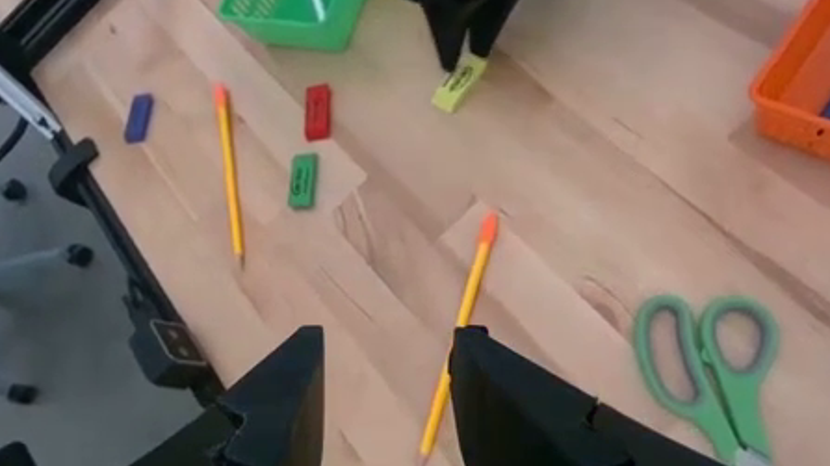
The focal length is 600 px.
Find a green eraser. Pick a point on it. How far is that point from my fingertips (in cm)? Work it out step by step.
Where the fingertips would meet: at (395, 350), depth ~ 10.9 cm
Green eraser: at (301, 188), depth ~ 49.4 cm
Forward = object depth - fingertip depth = 49.4 - 10.9 = 38.5 cm
Right of the fingertips ~ -4.0 cm
Down from the fingertips ~ -6.7 cm
Straight-line distance = sqrt(forward**2 + right**2 + down**2) = sqrt(38.5**2 + (-4.0)**2 + (-6.7)**2) = 39.3 cm
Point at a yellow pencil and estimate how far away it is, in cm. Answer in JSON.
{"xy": [487, 233], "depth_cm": 42.7}
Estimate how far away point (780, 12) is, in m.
0.402
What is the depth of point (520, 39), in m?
0.468
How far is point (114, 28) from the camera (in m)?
0.655
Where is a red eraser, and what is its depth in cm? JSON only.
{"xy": [318, 93], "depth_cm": 51.7}
